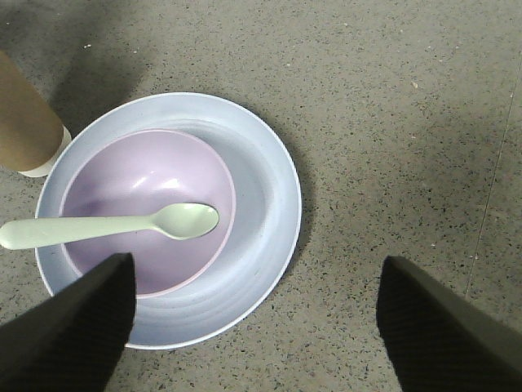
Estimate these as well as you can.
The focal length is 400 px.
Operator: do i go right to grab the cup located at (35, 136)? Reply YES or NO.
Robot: NO
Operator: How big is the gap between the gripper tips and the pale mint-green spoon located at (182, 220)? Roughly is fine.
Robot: approximately 9 inches
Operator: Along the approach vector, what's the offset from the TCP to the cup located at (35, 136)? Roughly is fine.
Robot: approximately 9 inches
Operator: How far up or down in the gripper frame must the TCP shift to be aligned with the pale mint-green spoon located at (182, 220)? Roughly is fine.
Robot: 3 inches down
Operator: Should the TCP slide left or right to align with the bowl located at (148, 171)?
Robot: left
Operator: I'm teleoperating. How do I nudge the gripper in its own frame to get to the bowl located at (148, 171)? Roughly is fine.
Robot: 4 inches left / 2 inches down / 9 inches forward
